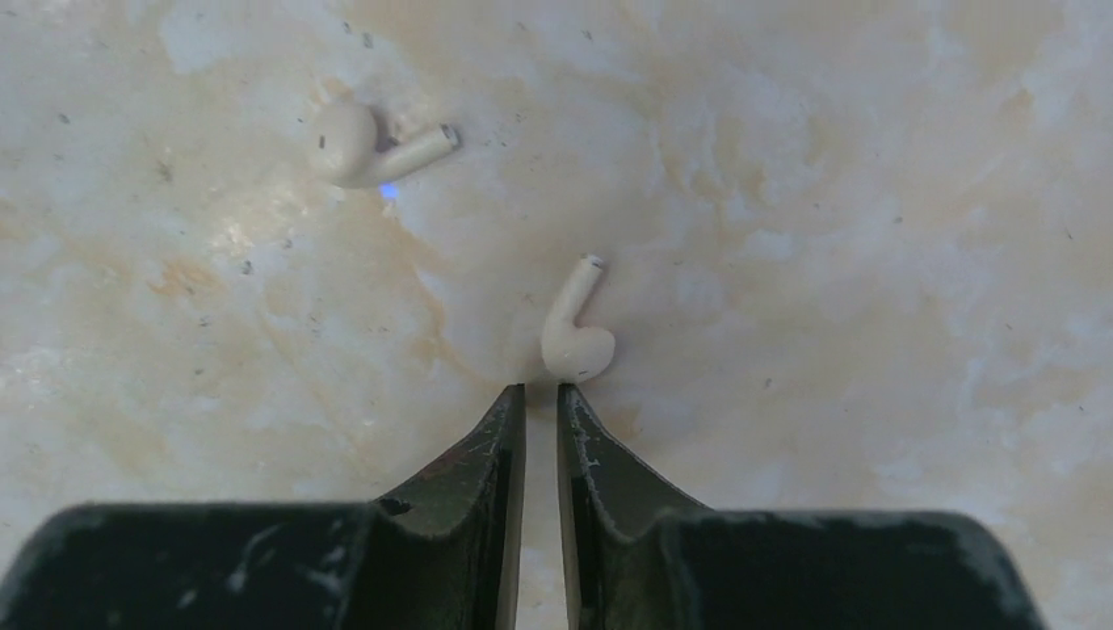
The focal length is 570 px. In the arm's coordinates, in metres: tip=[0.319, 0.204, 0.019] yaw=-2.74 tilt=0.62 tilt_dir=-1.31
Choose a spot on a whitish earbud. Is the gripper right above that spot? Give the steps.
Whitish earbud: at (349, 164)
Going straight down, the gripper lands at: (540, 391)
Offset right in the picture ≈ -0.041 m
Offset up in the picture ≈ 0.059 m
Picture right, in the arm's axes = (cos(yaw), sin(yaw)) = (cos(-2.74), sin(-2.74)) = (-0.920, -0.391)
Picture up, in the arm's axes = (-sin(yaw), cos(yaw)) = (0.391, -0.920)
Move = offset right * picture right + offset up * picture up = -0.041 * (-0.920, -0.391) + 0.059 * (0.391, -0.920) = (0.061, -0.038) m
Target = tip + move = (0.319, 0.204) + (0.061, -0.038) = (0.380, 0.166) m
Length of the move = sqrt(0.061^2 + (-0.038)^2) = 0.072 m
Lined up (within 0.02 m)? 0.072 >= 0.02, so no
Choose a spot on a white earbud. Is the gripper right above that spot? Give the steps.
White earbud: at (578, 348)
Going straight down, the gripper lands at: (540, 391)
Offset right in the picture ≈ 0.010 m
Offset up in the picture ≈ 0.012 m
Picture right, in the arm's axes = (cos(yaw), sin(yaw)) = (cos(-2.74), sin(-2.74)) = (-0.920, -0.391)
Picture up, in the arm's axes = (-sin(yaw), cos(yaw)) = (0.391, -0.920)
Move = offset right * picture right + offset up * picture up = 0.010 * (-0.920, -0.391) + 0.012 * (0.391, -0.920) = (-0.005, -0.015) m
Target = tip + move = (0.319, 0.204) + (-0.005, -0.015) = (0.314, 0.189) m
Length of the move = sqrt((-0.005)^2 + (-0.015)^2) = 0.016 m
Lined up (within 0.02 m)? 0.016 < 0.02, so yes
